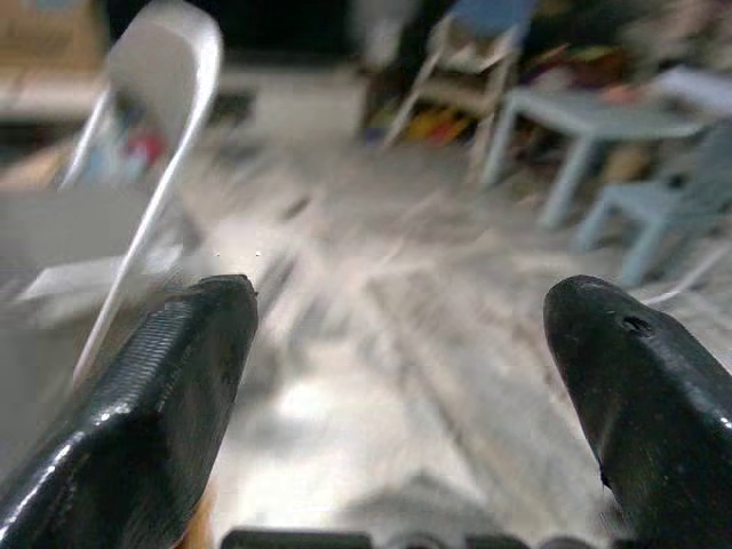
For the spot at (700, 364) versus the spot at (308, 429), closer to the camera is the spot at (700, 364).
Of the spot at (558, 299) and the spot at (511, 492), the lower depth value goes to the spot at (558, 299).
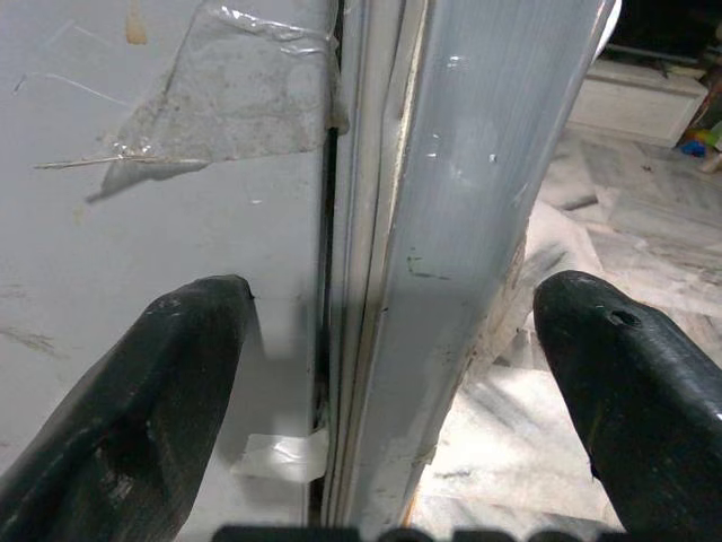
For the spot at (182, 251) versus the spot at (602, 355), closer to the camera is the spot at (602, 355).
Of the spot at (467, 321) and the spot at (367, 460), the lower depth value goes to the spot at (467, 321).
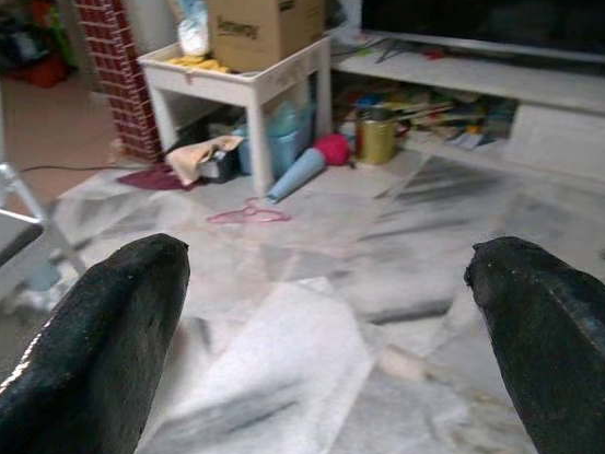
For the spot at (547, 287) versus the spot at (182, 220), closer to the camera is the spot at (547, 287).
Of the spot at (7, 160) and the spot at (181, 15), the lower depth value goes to the spot at (7, 160).
